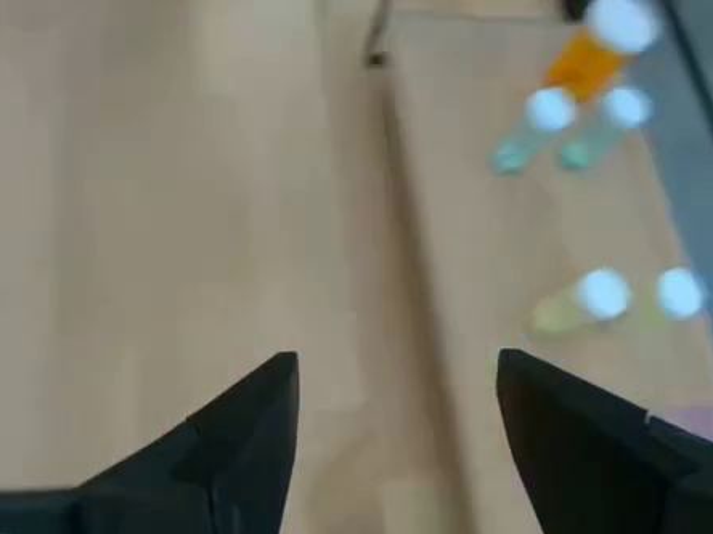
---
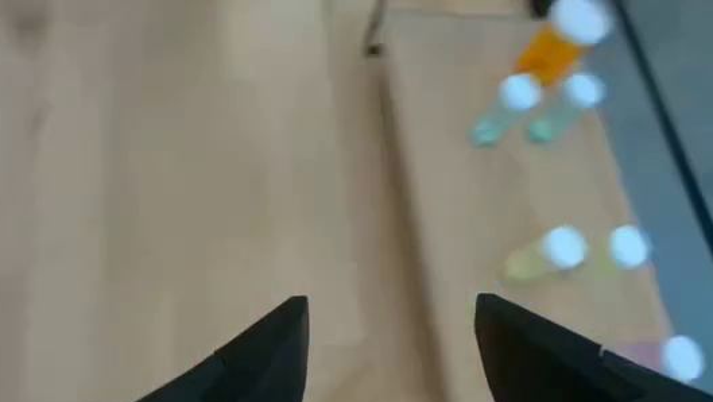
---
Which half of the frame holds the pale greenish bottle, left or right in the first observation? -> right
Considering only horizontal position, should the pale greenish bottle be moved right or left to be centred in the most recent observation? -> left
